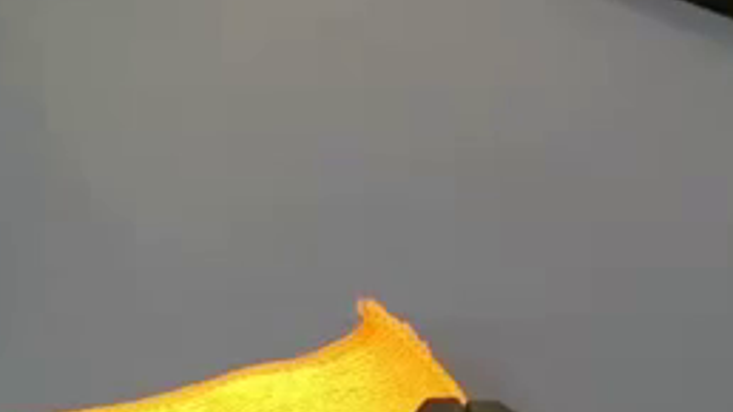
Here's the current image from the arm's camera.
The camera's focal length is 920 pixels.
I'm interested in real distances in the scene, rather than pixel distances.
Please estimate how far the spot at pixel column 680, row 328 lies from the spot at pixel column 396, row 49.
Approximately 24.1 centimeters.
The spot at pixel column 444, row 208 and the spot at pixel column 458, row 4: which is further from the camera?
The spot at pixel column 458, row 4.
Depth ordering question: the spot at pixel column 277, row 225 in front of the spot at pixel column 680, row 328 relative to the camera? Reply YES or NO.
NO
Tell me the distance from the camera to the spot at pixel column 626, row 171.
About 30.9 centimeters from the camera.
So how far away from us is the spot at pixel column 396, row 49 in this picture?
Estimated at 44.3 centimeters.
depth from camera for the spot at pixel column 595, row 370
That's 22.9 centimeters.
Q: distance between the spot at pixel column 626, row 171 and the spot at pixel column 444, row 208?
Estimated: 6.1 centimeters.
